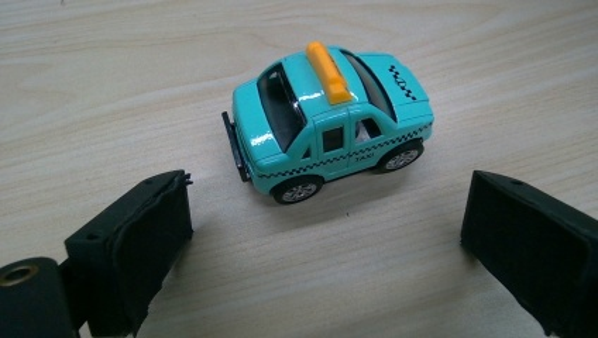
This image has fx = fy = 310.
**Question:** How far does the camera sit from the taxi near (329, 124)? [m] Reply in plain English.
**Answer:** In this image, the depth of the taxi near (329, 124) is roughly 0.083 m.

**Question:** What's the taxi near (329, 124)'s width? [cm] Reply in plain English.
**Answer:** From the image, the width of the taxi near (329, 124) is estimated at 3.7 cm.

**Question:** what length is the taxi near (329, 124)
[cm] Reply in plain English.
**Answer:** The true length of the taxi near (329, 124), not its pixel size, is 6.4 cm.

